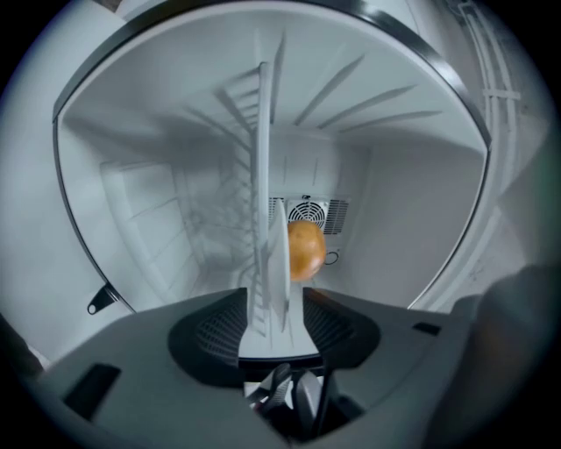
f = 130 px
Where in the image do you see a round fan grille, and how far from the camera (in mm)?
306,213, 271 millimetres
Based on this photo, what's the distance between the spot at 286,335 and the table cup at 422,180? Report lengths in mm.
I can't answer that: there isn't a table cup in the photo.
